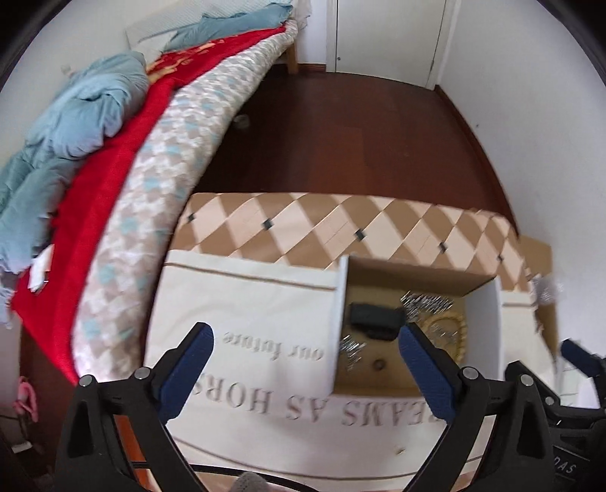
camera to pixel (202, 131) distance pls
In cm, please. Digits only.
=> 43.4
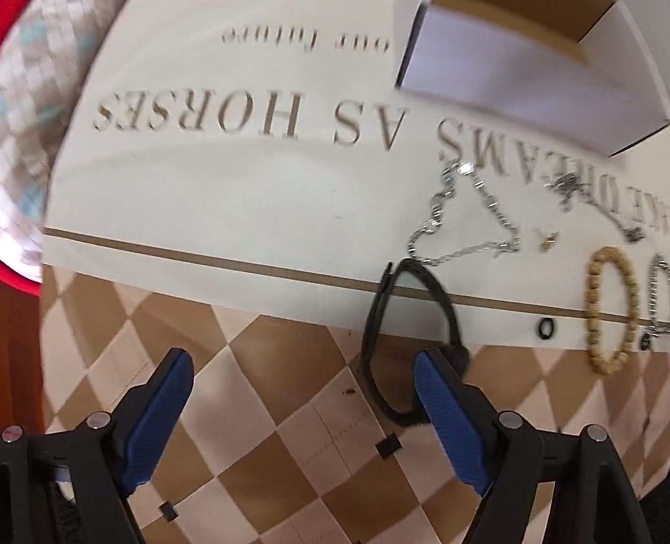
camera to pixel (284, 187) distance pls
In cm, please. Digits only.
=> 16.9
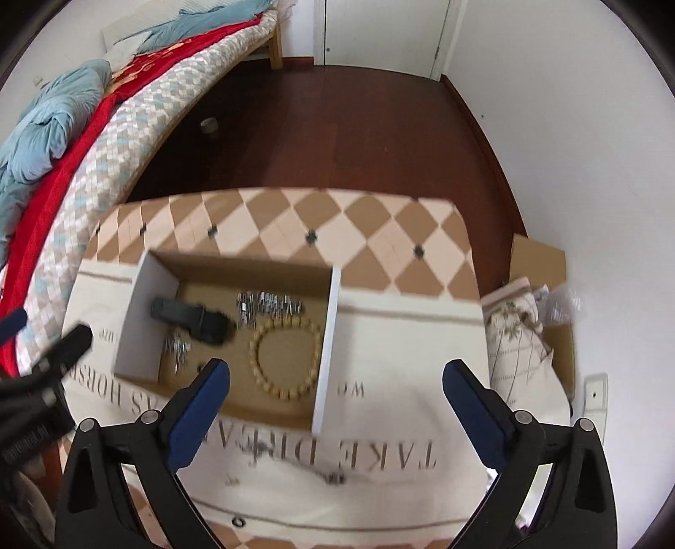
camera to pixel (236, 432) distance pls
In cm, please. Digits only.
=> 20.4
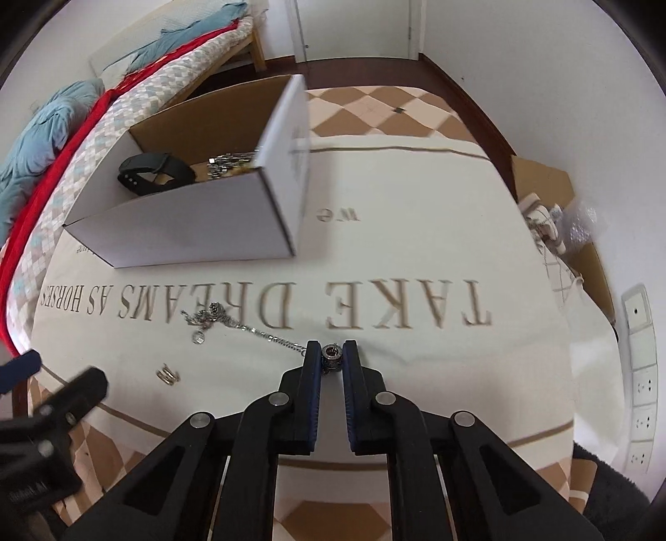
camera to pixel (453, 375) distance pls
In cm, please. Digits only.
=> 11.9
